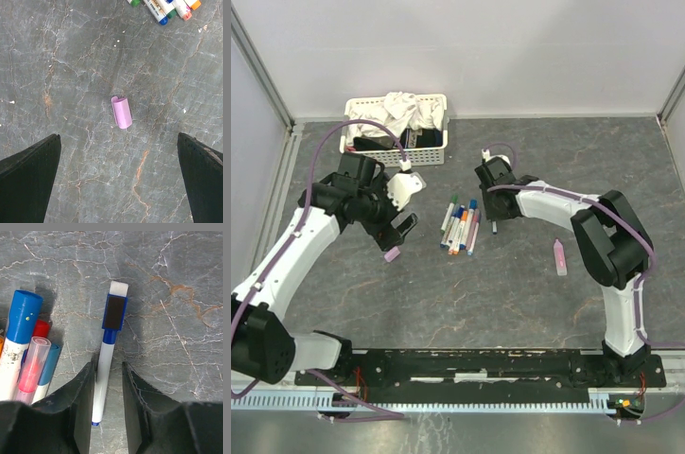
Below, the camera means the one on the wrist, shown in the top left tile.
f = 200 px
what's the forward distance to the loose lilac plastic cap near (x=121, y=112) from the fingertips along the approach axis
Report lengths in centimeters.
9

